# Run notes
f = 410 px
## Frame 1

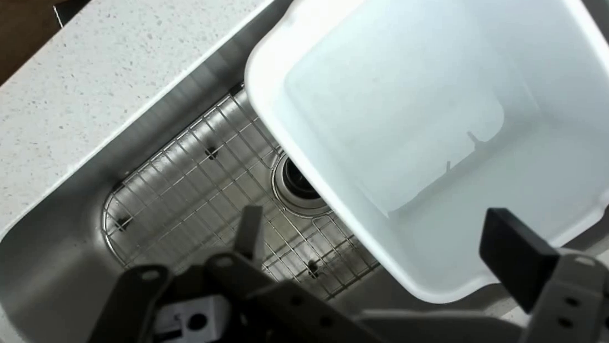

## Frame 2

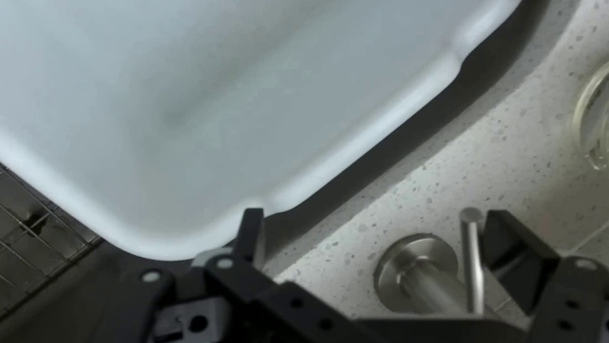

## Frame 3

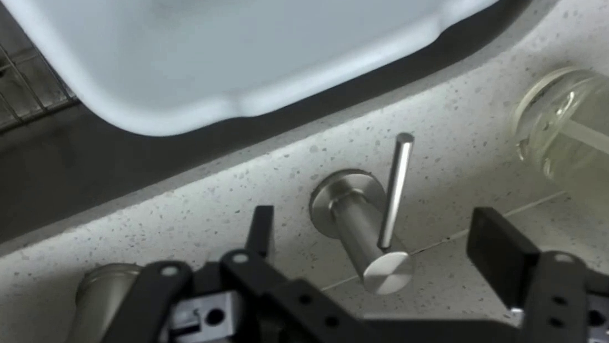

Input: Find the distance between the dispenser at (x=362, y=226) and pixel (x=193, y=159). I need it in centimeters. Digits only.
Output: 11.4
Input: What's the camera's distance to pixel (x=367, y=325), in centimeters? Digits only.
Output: 8.9
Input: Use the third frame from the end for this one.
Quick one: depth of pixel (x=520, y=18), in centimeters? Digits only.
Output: 47.7
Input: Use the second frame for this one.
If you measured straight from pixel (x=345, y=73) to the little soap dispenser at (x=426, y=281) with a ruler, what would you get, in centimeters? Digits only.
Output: 14.7
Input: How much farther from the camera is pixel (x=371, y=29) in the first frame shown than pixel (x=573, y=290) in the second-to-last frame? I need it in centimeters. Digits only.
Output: 47.1
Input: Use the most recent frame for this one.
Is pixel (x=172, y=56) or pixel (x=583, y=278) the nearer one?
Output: pixel (x=583, y=278)
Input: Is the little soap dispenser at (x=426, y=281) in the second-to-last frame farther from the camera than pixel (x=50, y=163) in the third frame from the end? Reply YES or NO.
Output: NO
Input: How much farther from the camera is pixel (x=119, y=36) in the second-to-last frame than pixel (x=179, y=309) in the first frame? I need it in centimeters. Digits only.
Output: 24.0
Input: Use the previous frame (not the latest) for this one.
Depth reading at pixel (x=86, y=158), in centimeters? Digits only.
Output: 24.1
